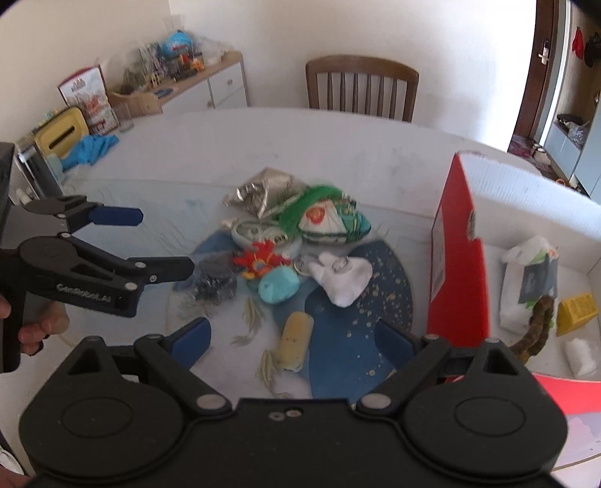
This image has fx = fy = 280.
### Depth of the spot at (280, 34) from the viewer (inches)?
Approx. 36.2 inches.

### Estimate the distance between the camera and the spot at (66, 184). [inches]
Approx. 19.3 inches.

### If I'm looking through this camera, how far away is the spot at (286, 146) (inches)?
Approx. 17.9 inches.

